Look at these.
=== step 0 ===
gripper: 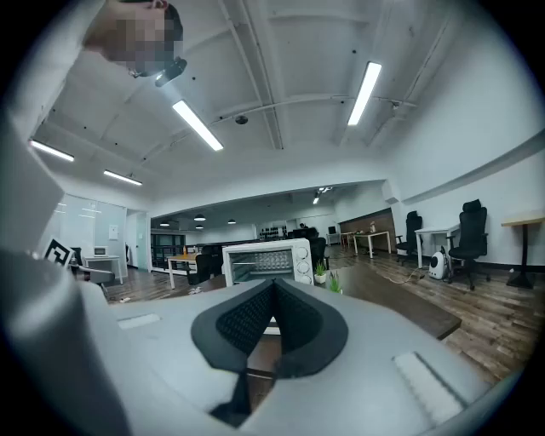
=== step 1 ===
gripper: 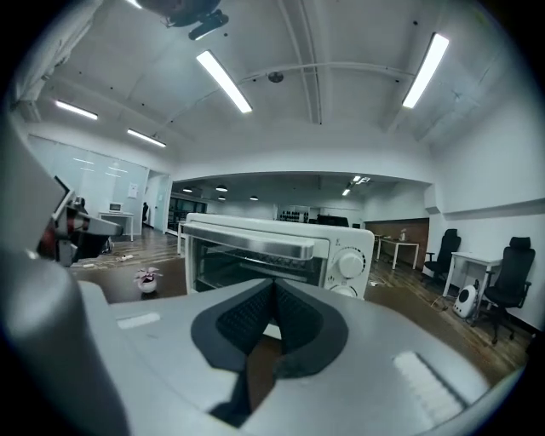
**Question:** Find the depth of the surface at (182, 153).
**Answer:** About 378.8 cm.

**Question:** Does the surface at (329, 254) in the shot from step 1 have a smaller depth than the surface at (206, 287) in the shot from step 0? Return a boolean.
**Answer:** True

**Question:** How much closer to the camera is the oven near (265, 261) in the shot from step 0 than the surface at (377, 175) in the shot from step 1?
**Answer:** 131.4 cm.

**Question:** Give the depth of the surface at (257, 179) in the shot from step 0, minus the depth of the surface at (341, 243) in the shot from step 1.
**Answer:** 294.3 cm.

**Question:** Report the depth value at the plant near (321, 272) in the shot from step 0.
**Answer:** About 68.1 cm.

